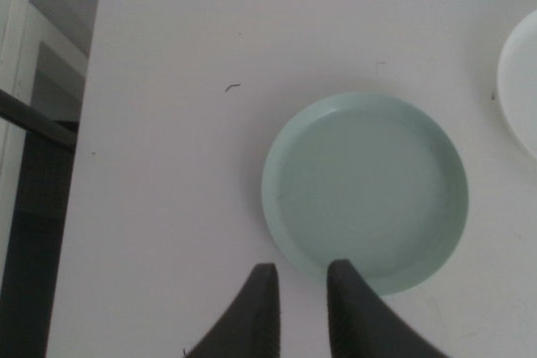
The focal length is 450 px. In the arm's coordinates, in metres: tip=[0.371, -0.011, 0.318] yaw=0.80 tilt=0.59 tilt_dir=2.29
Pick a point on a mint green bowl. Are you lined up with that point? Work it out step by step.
Mint green bowl: at (364, 180)
Spot straight below the gripper: (284, 286)
Gap right in the picture ≈ 0.078 m
Gap up in the picture ≈ 0.095 m
Picture right, in the arm's axes = (cos(yaw), sin(yaw)) = (cos(0.80), sin(0.80)) = (0.697, 0.717)
Picture up, in the arm's axes = (-sin(yaw), cos(yaw)) = (-0.717, 0.697)
Move = gap right × picture right + gap up × picture up = 0.078 × (0.697, 0.717) + 0.095 × (-0.717, 0.697) = (-0.014, 0.122) m
New position = tip + move = (0.371, -0.011) + (-0.014, 0.122) = (0.357, 0.111) m
Distance to move = √((-0.014)² + 0.122²) = 0.123 m
Lined up (within 0.02 m)? 0.123 ≥ 0.02, so no
